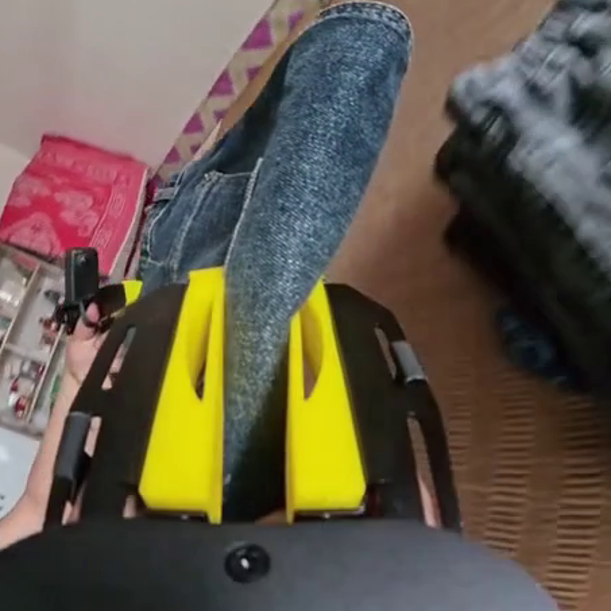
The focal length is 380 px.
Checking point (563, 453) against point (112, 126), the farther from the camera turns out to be point (112, 126).
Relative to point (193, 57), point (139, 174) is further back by 113 centimeters.
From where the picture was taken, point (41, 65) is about 226 centimeters away.
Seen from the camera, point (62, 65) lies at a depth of 227 centimeters.
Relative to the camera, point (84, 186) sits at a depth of 316 centimeters.
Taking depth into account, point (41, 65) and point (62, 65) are 23 centimeters apart.
